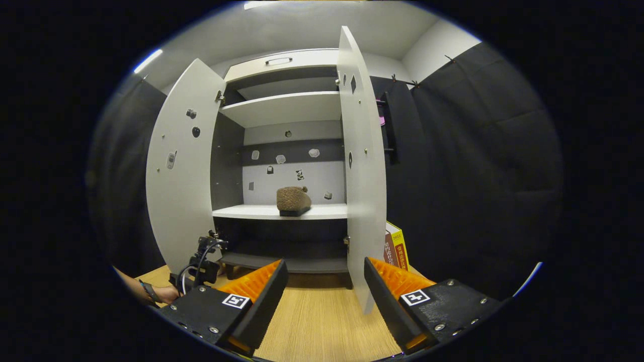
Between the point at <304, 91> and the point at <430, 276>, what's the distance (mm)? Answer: 1445
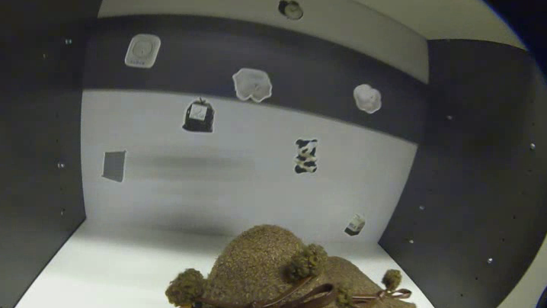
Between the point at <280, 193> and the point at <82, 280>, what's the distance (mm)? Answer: 274
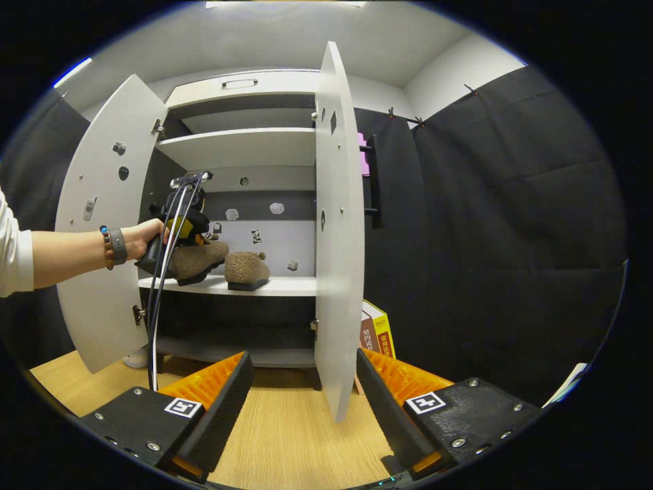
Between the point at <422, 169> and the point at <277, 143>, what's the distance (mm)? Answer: 821
